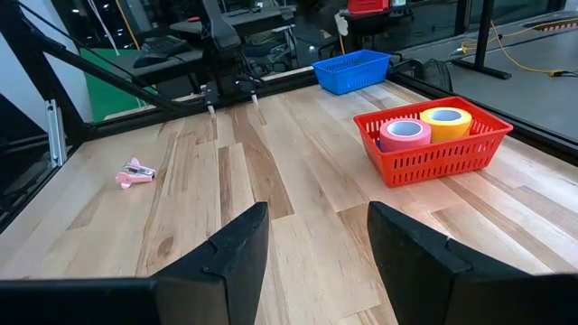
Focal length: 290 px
how far apart point (200, 267) and the red basket at (433, 158)
Measure in centimeters.
32.9
How far away from the viewer does point (200, 267) sit? Measure in centimeters.
6.2
How far away does the red basket at (433, 158) sit from the point where this was shot? Measure in centimeters.
33.5
Which of the two, point (266, 136) or point (89, 16), is further from the camera?
point (89, 16)
From the camera, how far is point (310, 173)? Measure in centimeters.
41.3
So how far away from us is point (203, 128) in this picture? Measure in centimeters.
62.7
Quick one: depth of point (138, 145)? Measure in centimeters.
60.5
